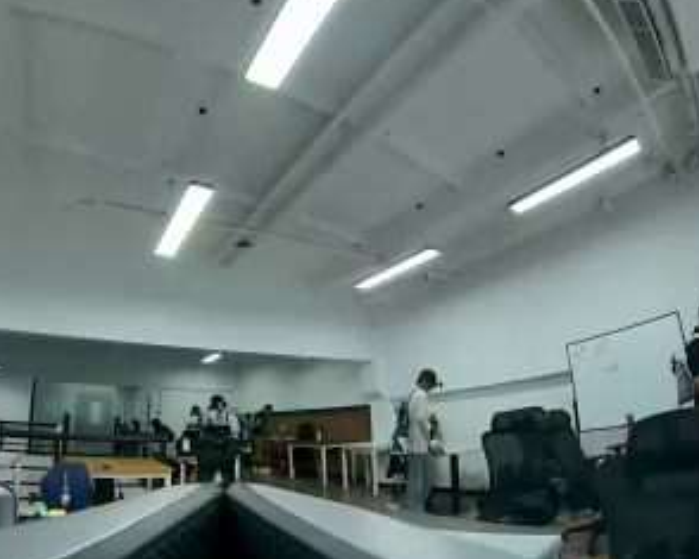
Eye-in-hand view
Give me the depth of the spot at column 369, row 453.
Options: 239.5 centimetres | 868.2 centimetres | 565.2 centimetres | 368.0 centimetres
565.2 centimetres
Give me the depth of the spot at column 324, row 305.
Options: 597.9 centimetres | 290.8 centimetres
597.9 centimetres
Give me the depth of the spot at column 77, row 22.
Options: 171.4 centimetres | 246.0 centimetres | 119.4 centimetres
171.4 centimetres
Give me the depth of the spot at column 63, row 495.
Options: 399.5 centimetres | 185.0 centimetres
185.0 centimetres
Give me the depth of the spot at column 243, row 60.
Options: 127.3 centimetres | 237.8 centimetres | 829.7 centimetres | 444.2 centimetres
237.8 centimetres
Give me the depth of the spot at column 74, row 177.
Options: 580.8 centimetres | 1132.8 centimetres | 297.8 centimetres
297.8 centimetres
